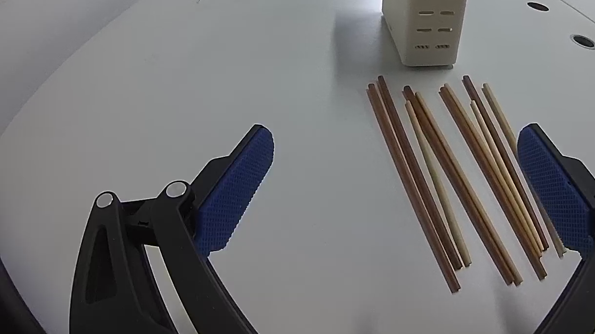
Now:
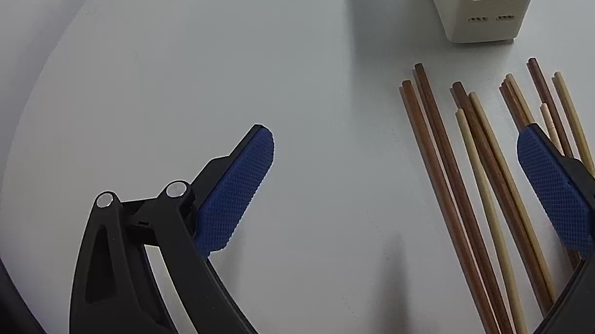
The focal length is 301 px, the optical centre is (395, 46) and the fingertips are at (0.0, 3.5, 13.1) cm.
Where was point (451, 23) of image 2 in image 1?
[403, 51]
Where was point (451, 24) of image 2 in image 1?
[403, 52]
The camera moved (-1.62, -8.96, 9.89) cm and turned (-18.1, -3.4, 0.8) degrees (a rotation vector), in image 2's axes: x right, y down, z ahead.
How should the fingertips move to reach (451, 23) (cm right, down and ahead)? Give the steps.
Match in image 1: (403, 51)
Lens distortion: small
Corrected for the turn = (403, 51) rotated by (18.1, 3.4, -0.8) degrees = (421, -47)
Shift in y = -47 − 23 = -70 px
Pixels from centre = -47 − 46 = -93 px
Depth = (focal length × move down − pixels from centre × move ahead) / shift = (301 × (-8.96) − (-93) × 9.89) / (-70) = (-2696.96 − (-919.77)) / (-70) = -1777.19 / (-70) = 25.4 cm
Right of the camera = (x − centre x) × depth / focal length = (451 − 395) × 25.4 / 301 = 4.7 cm
Down from the camera = (y − centre y) × depth / focal length = (23 − 46) × 25.4 / 301 = -1.9 cm
From the fingertips = (right, down, depth) − fingertips = (4.7, -1.9, 25.4) − (0.0, 3.5, 13.1) = (4.7, -5.4, 12.3) cm
Between the fingers? no
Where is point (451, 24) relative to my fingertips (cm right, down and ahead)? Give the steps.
Match in image 1: (403, 52)
Lens distortion: small
Corrected for the turn = (403, 52) rotated by (18.1, 3.4, -0.8) degrees = (421, -46)
Shift in y = -46 − 24 = -70 px
Pixels from centre = -46 − 46 = -92 px
Depth = (focal length × move down − pixels from centre × move ahead) / shift = (301 × (-8.96) − (-92) × 9.89) / (-70) = (-2696.96 − (-909.88)) / (-70) = -1787.08 / (-70) = 25.5 cm
Right of the camera = (x − centre x) × depth / focal length = (451 − 395) × 25.5 / 301 = 4.7 cm
Down from the camera = (y − centre y) × depth / focal length = (24 − 46) × 25.5 / 301 = -1.9 cm
From the fingertips = (right, down, depth) − fingertips = (4.7, -1.9, 25.5) − (0.0, 3.5, 13.1) = (4.7, -5.4, 12.4) cm
Between the fingers? no
